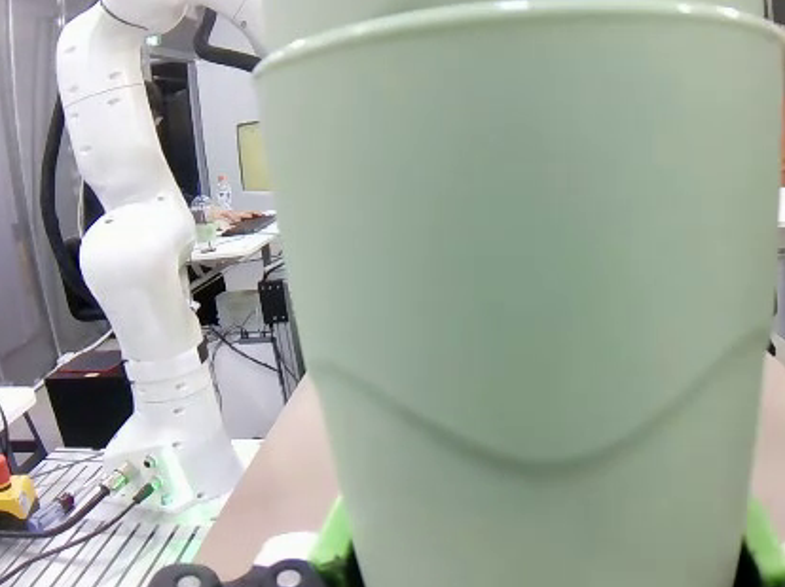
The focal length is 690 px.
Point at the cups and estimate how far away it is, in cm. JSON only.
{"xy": [524, 277], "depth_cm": 6.9}
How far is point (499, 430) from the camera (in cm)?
7.5
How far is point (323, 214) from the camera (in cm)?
7.5
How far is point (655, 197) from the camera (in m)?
0.07
